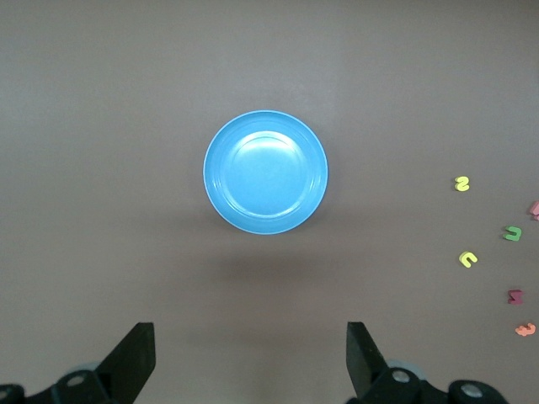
the blue plate seen at x=264, y=162 approach-axis distance ahead of gripper ... 14.8 in
the blue plate seen at x=264, y=162 vert. offset from the gripper axis, wrist cam ... 4.0 in up
